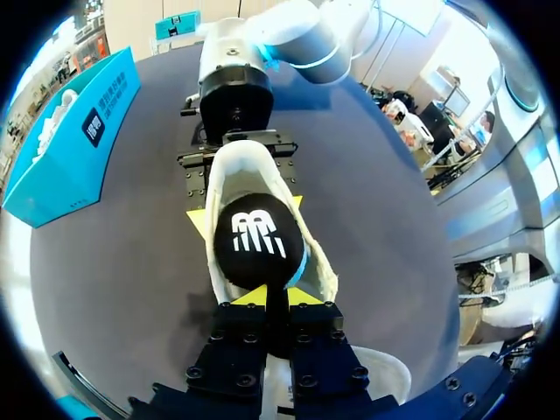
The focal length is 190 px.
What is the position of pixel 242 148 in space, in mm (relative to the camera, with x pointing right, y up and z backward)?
(-24, 44, -117)

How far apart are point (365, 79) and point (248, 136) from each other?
8.306 ft

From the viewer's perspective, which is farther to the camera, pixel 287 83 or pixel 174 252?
pixel 287 83

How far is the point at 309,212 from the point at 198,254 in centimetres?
15.0

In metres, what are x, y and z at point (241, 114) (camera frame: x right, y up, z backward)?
(-0.033, 0.091, -0.149)

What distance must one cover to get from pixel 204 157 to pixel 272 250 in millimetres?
130

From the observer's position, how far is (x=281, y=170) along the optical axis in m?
0.194

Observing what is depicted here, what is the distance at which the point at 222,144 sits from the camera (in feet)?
0.616

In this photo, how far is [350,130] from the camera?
0.326m

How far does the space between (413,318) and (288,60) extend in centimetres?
46.4

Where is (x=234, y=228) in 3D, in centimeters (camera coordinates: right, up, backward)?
(-2.7, -0.9, -11.4)

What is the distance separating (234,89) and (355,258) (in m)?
0.237

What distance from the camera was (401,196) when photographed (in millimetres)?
288

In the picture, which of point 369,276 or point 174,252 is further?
point 369,276

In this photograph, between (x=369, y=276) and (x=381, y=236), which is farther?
(x=381, y=236)

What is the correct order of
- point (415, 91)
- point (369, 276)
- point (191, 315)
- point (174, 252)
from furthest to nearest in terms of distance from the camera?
point (415, 91), point (369, 276), point (174, 252), point (191, 315)

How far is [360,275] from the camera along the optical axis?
0.727 ft

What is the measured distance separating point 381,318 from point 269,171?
24.5cm

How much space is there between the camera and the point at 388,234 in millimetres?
253

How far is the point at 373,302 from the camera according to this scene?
8.25 inches

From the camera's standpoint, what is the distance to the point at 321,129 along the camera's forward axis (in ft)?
1.017

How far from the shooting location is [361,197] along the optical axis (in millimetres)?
268

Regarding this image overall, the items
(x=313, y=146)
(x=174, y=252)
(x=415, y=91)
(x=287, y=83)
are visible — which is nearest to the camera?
(x=174, y=252)
